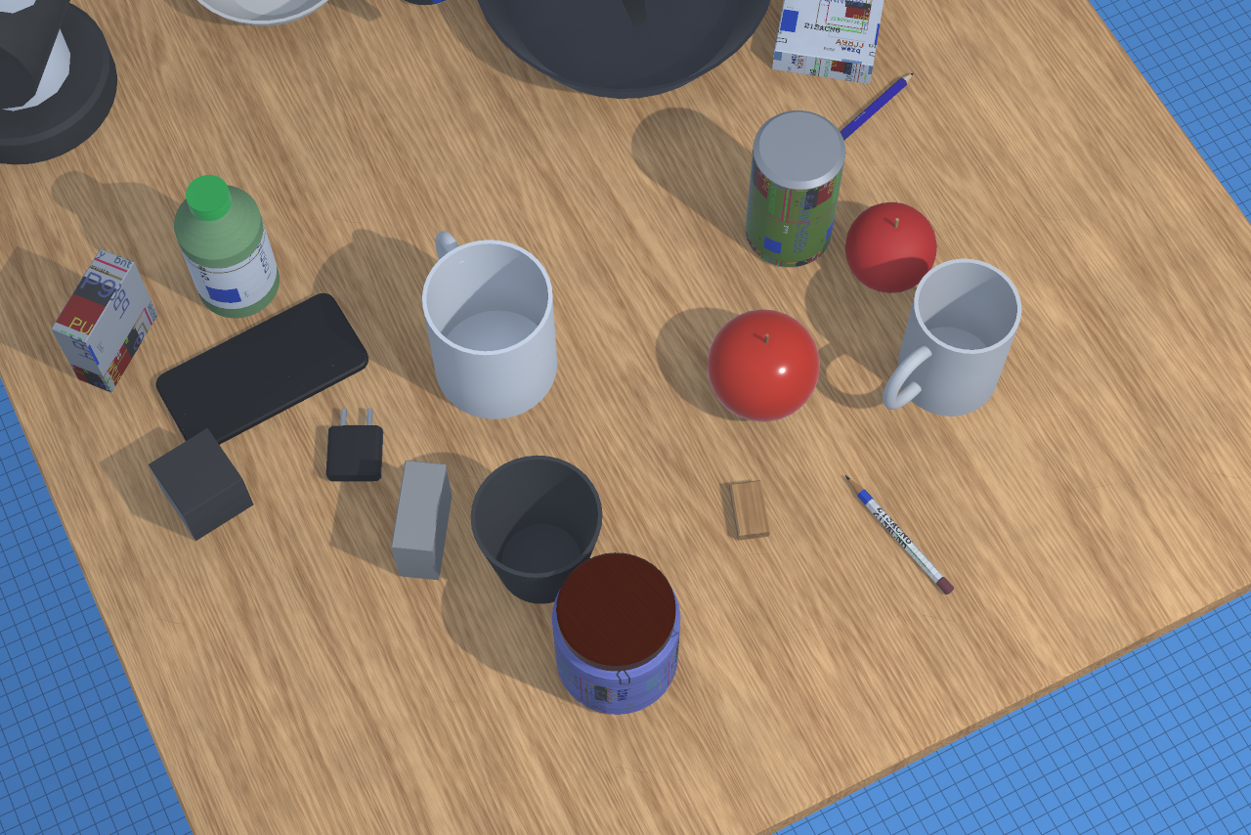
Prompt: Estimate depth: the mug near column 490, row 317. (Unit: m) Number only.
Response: 1.57

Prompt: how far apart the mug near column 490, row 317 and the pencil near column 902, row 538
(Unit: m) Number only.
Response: 0.35

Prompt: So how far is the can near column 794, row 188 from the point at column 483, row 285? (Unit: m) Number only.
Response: 0.24

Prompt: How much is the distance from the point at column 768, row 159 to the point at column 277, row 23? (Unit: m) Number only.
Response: 0.43

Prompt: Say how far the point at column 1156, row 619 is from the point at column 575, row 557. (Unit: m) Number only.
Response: 0.41

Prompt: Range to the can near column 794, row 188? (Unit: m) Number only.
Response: 1.48

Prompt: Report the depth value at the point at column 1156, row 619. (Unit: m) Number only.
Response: 1.47

